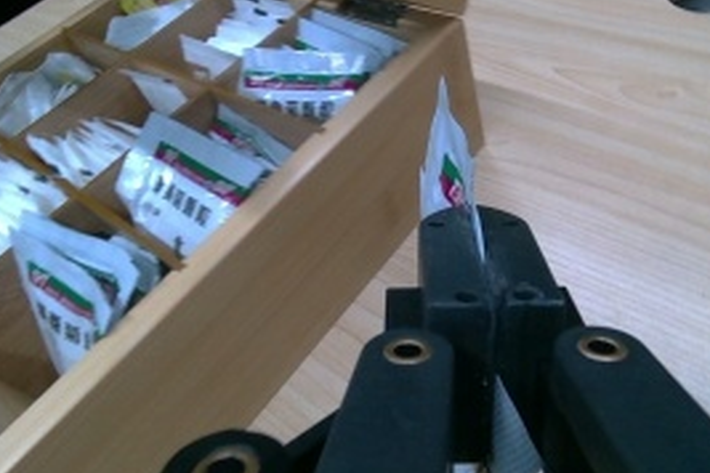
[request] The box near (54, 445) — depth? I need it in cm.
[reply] 15.9 centimetres
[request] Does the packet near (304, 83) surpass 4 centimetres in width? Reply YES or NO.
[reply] NO
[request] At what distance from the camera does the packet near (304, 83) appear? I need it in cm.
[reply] 23.6 centimetres
